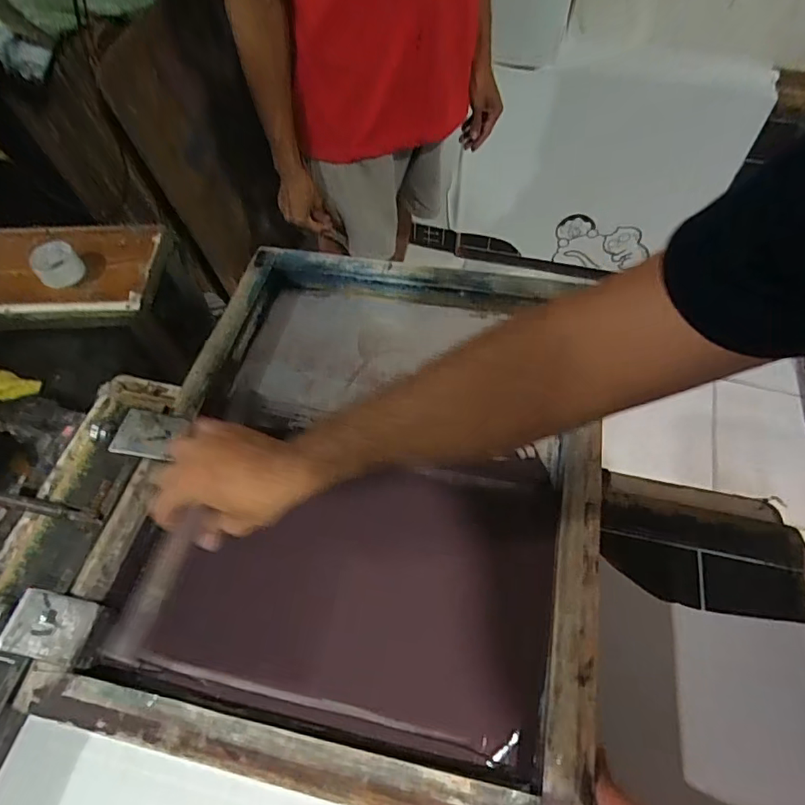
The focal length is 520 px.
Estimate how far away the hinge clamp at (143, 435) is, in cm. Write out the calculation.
Edge pixels: (108, 450), (188, 420)
Actual span ≈ 9.3 cm
Span in pixels = √((188 - 108)² + (450 - 420)²) = 85 px
Depth = focal length × actual span / span in pixels = 520 × 9.3 / 85 = 56.9 cm
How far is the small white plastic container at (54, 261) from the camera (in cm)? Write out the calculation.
Edge pixels: (41, 244), (73, 286)
Actual span ≈ 10.3 cm
Span in pixels = √((73 - 41)² + (286 - 244)²) = 53 px
Depth = focal length × actual span / span in pixels = 520 × 10.3 / 53 = 101.1 cm
